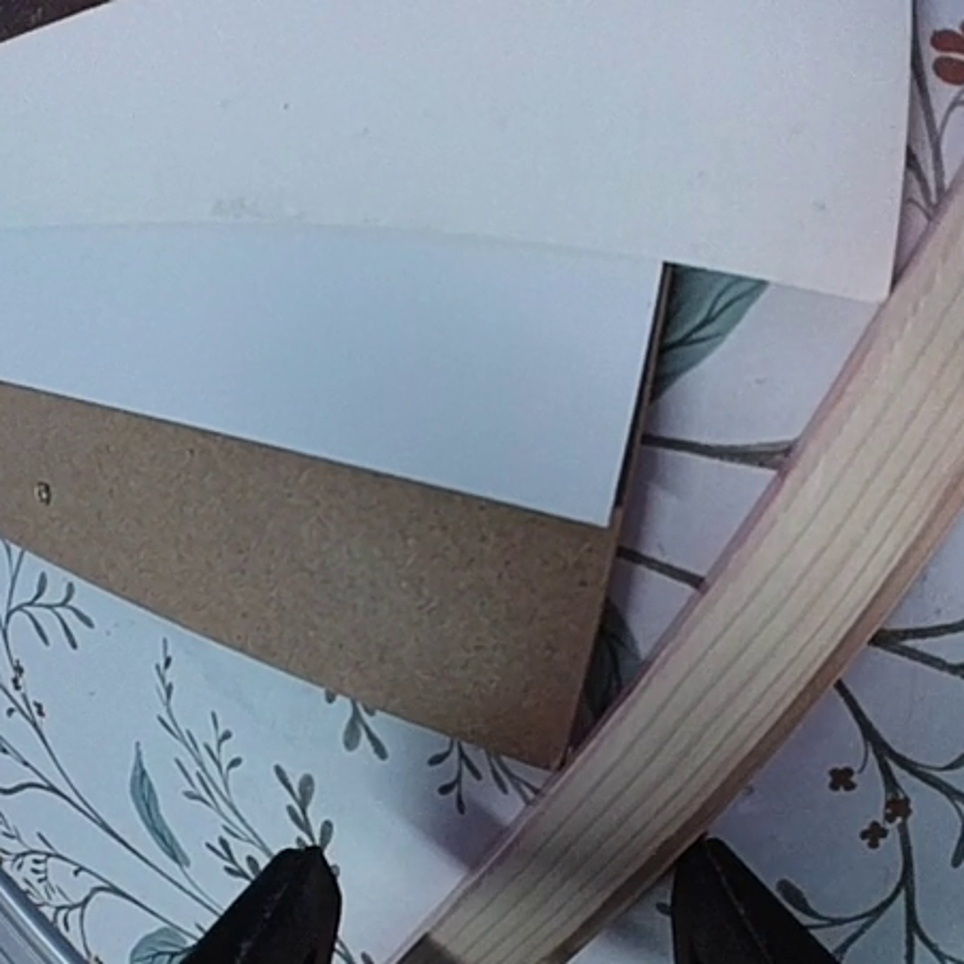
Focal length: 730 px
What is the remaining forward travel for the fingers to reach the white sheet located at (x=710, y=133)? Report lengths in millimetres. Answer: roughly 28 mm
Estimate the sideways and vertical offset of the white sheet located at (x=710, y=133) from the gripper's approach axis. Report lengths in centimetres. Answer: 2.6 cm to the right; 9.5 cm up
